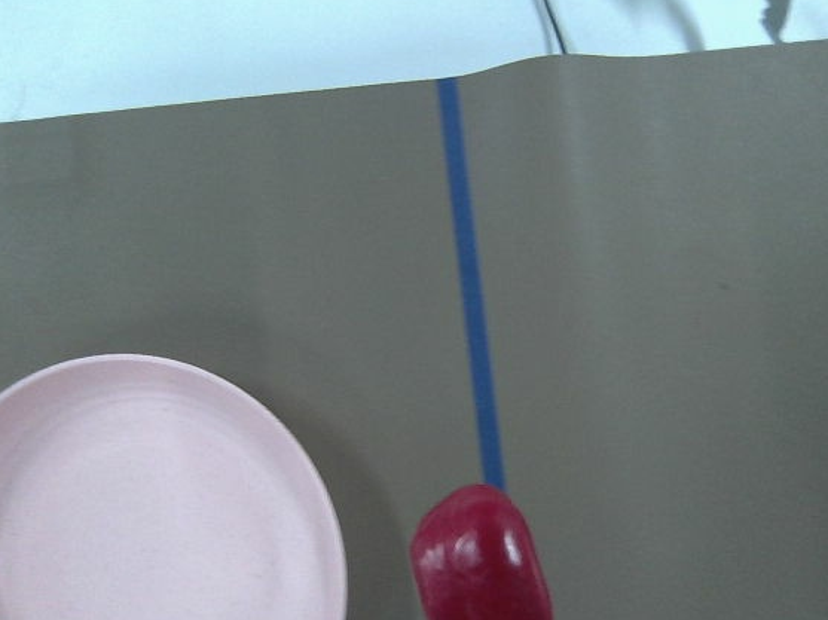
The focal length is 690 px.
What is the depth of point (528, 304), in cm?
33.3
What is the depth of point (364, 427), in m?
0.334
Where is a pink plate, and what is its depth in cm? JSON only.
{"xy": [153, 550], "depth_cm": 32.7}
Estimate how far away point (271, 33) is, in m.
0.446
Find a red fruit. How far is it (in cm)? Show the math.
Location: (485, 595)
Edges: (425, 611), (546, 588)
Apparent span = √((546 − 425)² + (611 − 588)²) = 123 px
True span ≈ 2.6 cm
Depth = focal length × true span ÷ apparent span = 690 × 2.6 ÷ 123 = 14.6 cm
